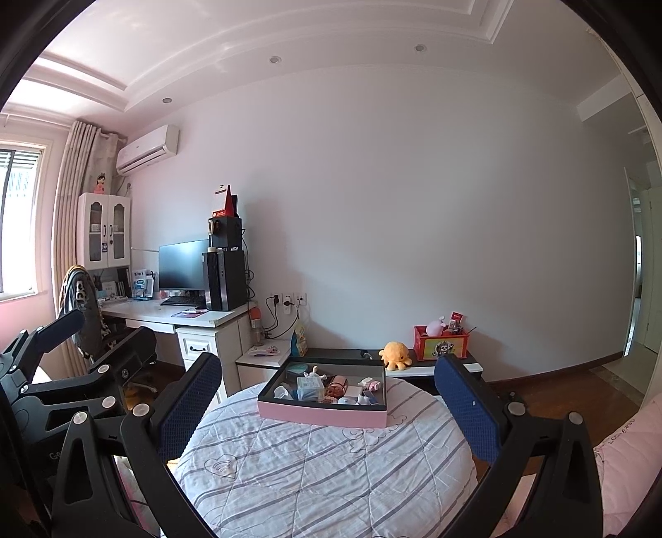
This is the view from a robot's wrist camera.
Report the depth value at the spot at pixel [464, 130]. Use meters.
Its depth is about 1.421 meters.

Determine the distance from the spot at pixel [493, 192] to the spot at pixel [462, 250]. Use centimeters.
About 51.0 centimeters.

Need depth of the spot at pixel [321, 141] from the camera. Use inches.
About 63.2 inches from the camera.

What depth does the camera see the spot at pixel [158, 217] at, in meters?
Its depth is about 1.892 meters.

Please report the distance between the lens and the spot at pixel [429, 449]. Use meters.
Close to 0.372 meters.

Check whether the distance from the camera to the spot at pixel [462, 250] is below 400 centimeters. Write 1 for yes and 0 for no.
1

